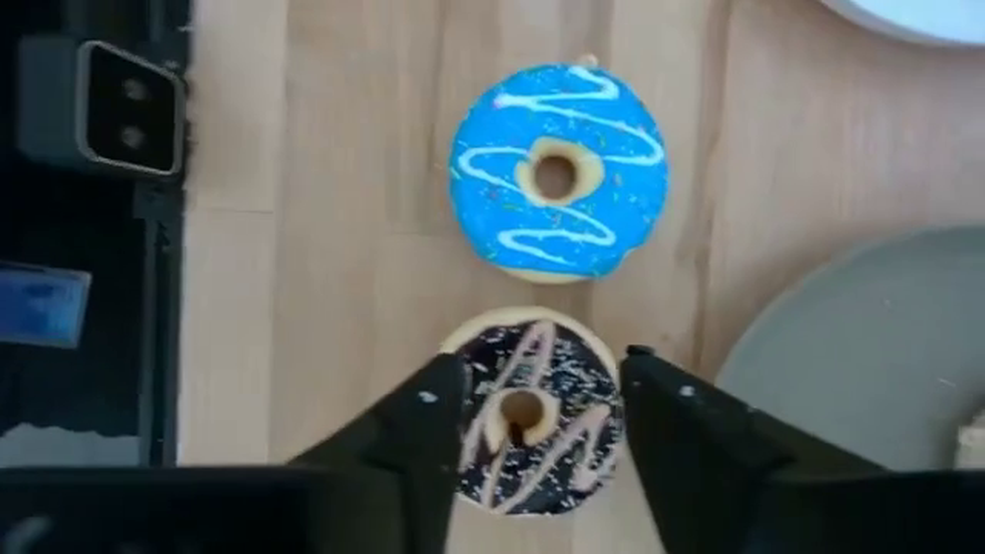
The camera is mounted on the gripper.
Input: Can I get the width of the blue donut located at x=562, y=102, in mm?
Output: 81 millimeters
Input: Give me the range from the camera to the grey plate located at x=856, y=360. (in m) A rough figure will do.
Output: 0.20 meters
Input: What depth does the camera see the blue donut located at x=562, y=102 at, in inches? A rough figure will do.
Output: 7 inches
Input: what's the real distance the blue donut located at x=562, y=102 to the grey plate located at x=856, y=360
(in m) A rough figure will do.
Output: 0.16 meters
